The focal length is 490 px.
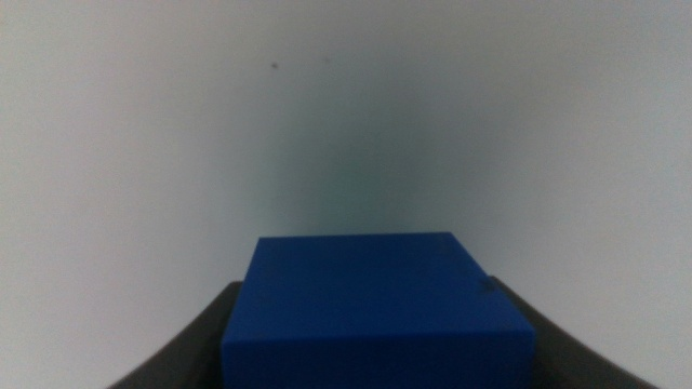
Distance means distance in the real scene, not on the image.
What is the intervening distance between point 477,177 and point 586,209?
0.136ft

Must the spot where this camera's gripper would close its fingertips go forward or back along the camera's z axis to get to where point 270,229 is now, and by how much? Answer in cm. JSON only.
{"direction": "forward", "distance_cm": 3.9}

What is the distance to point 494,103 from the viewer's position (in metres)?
0.156

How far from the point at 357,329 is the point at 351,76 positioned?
0.276ft

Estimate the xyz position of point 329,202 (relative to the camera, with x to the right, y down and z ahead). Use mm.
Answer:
(-5, 3, 158)

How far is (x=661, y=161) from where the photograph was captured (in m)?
0.169

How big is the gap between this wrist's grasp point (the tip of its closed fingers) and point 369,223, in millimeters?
47

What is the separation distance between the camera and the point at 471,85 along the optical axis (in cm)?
15.4

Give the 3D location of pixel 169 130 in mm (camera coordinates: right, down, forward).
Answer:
(-53, -19, 147)

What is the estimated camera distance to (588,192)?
16.9cm

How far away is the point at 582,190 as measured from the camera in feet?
0.552

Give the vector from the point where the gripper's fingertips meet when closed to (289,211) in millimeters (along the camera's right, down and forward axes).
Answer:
(-22, -26, 38)

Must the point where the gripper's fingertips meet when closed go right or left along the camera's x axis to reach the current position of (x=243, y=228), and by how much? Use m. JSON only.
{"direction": "left", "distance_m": 0.037}

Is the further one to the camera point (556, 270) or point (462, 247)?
point (556, 270)

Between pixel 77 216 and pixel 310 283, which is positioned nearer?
pixel 310 283

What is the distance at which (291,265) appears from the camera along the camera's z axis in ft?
0.395

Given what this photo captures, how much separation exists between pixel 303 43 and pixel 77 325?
11.6 cm

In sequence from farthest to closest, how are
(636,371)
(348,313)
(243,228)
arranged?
1. (636,371)
2. (243,228)
3. (348,313)

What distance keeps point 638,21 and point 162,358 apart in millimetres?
165

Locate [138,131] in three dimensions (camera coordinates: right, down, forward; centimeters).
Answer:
(-6.1, -1.9, 14.7)

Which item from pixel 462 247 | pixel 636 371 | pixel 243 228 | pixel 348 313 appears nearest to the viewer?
pixel 348 313

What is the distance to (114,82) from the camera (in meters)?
0.142

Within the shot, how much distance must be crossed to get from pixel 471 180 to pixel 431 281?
6.0 centimetres

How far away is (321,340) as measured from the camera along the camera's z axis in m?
0.089

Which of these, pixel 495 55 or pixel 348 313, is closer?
pixel 348 313

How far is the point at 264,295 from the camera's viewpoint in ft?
0.343

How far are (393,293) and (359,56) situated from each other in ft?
0.249
